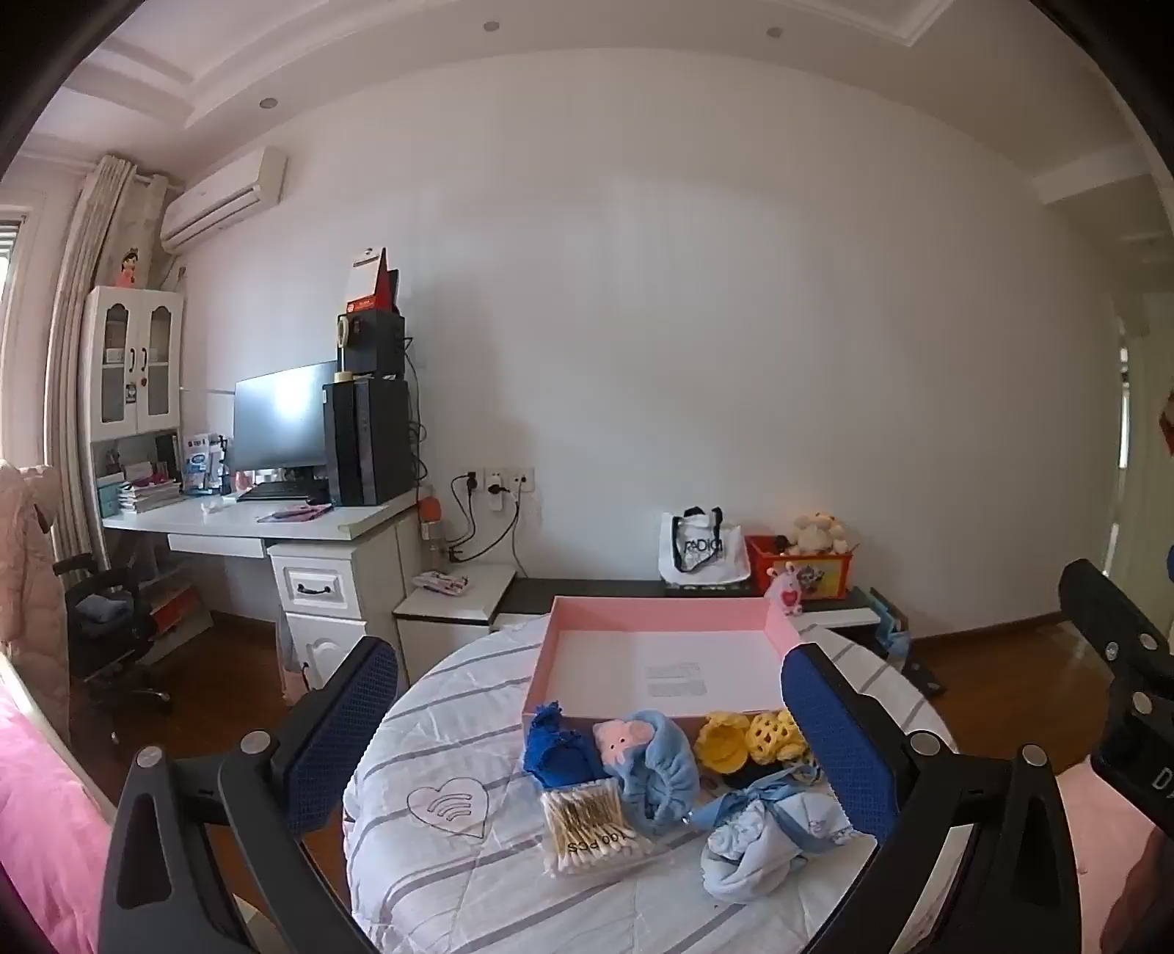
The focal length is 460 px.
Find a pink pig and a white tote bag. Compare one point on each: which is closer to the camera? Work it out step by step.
Pink pig: pixel (784, 574), depth: about 116.3 cm
White tote bag: pixel (703, 551), depth: about 130.8 cm
Comparison: 116.3 < 130.8
Answer: pink pig
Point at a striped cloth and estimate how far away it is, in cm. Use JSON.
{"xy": [442, 813], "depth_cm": 24.2}
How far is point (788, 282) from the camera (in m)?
1.264
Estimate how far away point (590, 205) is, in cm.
124.4
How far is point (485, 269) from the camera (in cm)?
132.1
